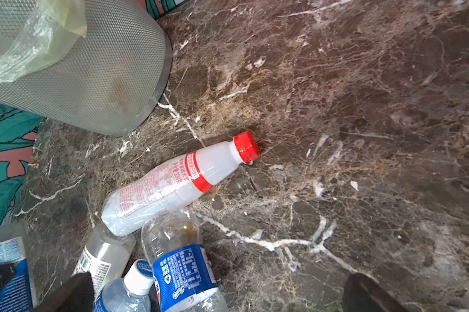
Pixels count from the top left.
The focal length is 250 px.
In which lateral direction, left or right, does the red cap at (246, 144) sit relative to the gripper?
right
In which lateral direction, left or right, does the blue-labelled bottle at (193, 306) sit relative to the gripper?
left
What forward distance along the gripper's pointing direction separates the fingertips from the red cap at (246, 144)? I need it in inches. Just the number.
6.8
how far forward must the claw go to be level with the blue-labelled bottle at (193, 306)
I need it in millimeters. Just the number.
77
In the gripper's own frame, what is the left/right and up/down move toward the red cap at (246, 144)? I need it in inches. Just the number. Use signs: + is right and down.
(1.3, 1.3)
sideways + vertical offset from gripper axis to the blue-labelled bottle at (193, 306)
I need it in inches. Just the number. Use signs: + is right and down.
(-0.7, 5.2)
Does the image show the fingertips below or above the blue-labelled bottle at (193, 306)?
above
